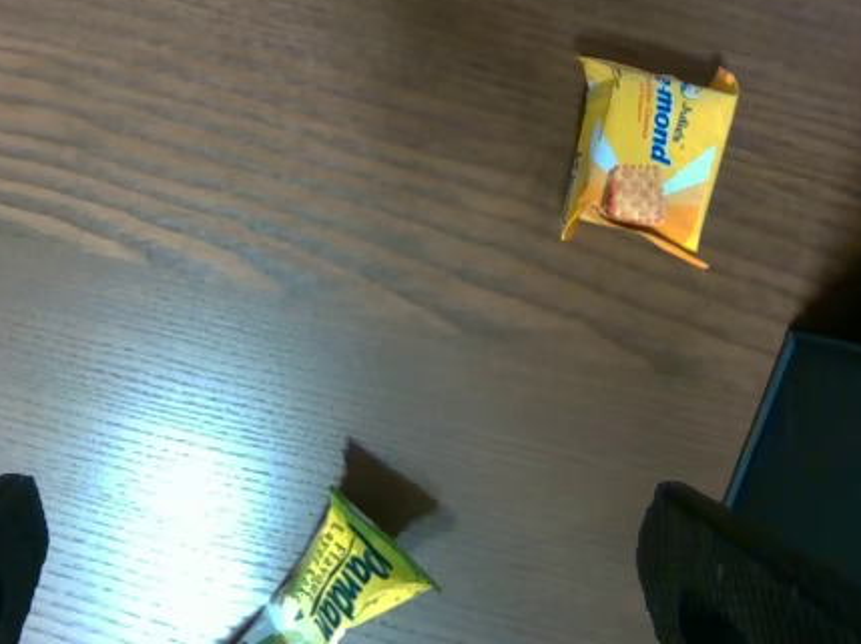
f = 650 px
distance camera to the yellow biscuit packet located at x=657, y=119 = 24.0 cm
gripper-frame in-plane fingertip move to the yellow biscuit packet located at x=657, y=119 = 11.8 cm right, 2.1 cm up
